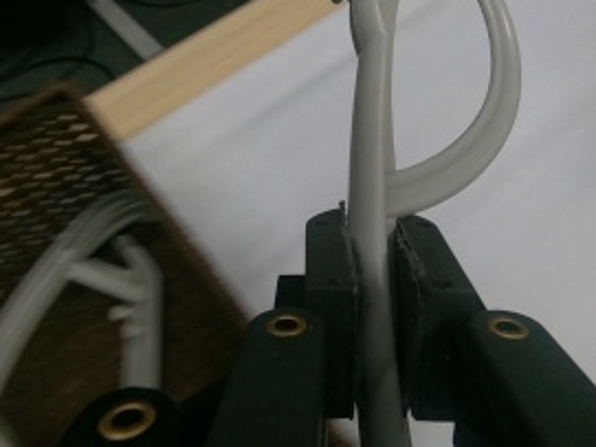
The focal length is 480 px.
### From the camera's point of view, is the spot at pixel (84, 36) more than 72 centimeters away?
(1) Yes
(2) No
1

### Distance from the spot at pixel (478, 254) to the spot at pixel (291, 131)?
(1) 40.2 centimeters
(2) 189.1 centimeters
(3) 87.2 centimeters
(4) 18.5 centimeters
4

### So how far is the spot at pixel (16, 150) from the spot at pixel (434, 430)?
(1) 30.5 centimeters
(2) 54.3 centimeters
1

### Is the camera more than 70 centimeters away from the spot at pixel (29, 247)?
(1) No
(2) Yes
1

